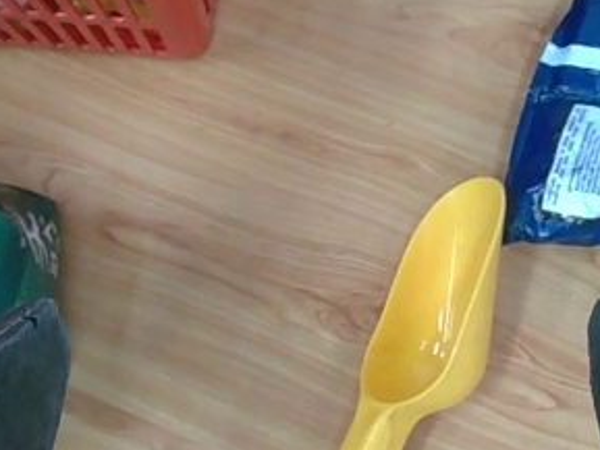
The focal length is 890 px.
Input: Depth of the spot at pixel (15, 25) from the viewer (m)? Digits only.
Output: 0.468
Input: depth from camera for the spot at pixel (376, 92)
Give it in m. Digits only.
Output: 0.497
Input: Guess how far the spot at pixel (279, 229) is from the lens. Give it in m. Digits only.
Output: 0.483
